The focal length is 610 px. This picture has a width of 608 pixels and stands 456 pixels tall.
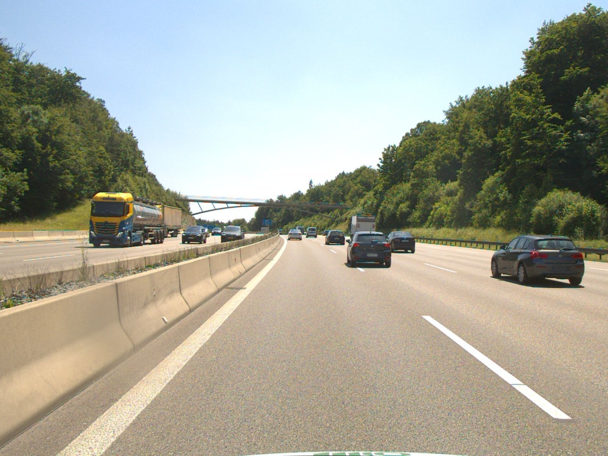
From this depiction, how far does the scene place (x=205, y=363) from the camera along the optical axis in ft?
23.1

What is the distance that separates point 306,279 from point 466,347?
37.3 ft

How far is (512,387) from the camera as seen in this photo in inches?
233

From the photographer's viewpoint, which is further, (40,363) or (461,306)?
(461,306)

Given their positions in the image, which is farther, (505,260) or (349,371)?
(505,260)

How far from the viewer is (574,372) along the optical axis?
6570 mm

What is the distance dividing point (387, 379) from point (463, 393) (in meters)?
0.79

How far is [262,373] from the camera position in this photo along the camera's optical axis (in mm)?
6553

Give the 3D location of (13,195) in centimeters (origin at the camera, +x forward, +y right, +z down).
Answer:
(7616, -3532, -381)

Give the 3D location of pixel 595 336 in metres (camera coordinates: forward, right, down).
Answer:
(8.96, 4.33, 1.54)

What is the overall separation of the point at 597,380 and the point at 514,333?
2.93 metres

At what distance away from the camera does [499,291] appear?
51.4 ft

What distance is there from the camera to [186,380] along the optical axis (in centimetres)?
615

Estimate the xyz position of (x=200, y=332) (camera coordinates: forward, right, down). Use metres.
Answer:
(8.98, -1.50, 1.45)

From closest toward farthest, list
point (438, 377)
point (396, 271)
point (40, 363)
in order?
point (40, 363) → point (438, 377) → point (396, 271)

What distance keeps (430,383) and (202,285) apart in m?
7.71

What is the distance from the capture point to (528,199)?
6427 centimetres

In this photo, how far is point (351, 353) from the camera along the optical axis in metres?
7.63

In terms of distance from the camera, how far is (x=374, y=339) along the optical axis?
8.58 m

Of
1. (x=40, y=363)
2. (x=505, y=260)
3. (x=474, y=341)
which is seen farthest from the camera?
(x=505, y=260)

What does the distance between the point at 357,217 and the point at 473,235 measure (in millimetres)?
14620

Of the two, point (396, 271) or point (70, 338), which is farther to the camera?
point (396, 271)

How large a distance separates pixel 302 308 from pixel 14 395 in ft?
24.7
